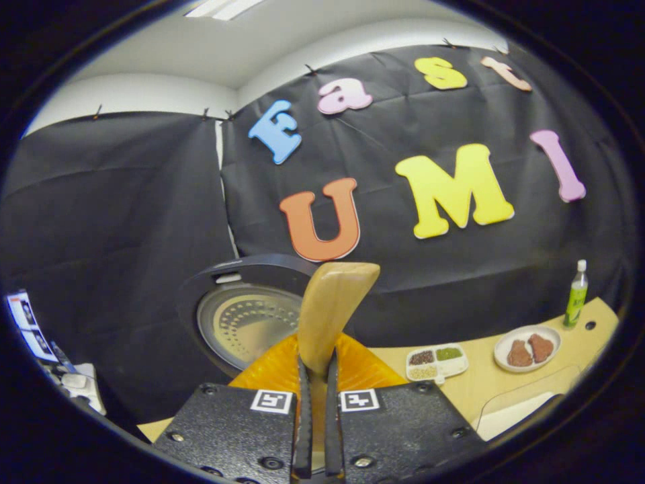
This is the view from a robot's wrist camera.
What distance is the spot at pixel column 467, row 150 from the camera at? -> ~51.5 centimetres.
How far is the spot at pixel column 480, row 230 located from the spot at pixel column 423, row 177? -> ~25.6 centimetres.
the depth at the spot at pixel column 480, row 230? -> ~52.3 centimetres.
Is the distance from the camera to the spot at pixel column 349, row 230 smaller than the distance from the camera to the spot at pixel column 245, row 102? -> Yes.
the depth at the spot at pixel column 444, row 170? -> ~56.3 centimetres.
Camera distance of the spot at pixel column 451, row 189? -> ~55.8 centimetres.
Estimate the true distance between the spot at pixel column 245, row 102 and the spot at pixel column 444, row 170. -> ~112.4 centimetres.
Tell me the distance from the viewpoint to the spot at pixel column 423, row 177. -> ~59.4 centimetres.
